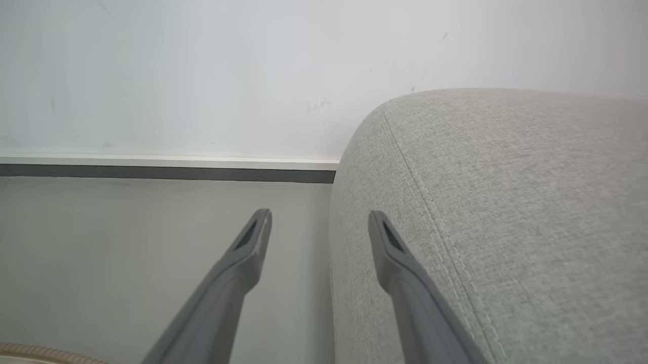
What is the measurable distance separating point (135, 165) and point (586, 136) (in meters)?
0.733

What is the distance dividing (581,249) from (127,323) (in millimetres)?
508

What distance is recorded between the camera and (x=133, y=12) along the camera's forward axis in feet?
1.224

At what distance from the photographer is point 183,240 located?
46.8cm

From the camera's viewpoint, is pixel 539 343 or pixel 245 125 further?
pixel 245 125

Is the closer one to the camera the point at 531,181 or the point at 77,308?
the point at 531,181

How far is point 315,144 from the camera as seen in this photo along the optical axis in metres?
0.552

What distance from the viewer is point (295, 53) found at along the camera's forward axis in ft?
1.387

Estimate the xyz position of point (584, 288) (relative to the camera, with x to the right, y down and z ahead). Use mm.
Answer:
(104, 42, 91)

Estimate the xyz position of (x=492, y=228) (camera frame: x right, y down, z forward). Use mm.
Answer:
(86, 23, 121)

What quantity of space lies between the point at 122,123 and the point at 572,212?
26.68 inches

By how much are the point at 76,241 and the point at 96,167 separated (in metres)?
0.199

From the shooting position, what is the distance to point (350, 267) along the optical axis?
7.87 inches

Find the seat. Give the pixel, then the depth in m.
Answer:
(505, 202), 0.128 m

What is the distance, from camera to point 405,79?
0.458m

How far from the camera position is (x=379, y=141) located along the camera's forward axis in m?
0.218

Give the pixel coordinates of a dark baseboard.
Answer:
(167, 173)

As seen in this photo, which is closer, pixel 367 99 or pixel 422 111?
pixel 422 111

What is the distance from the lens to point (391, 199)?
0.562ft
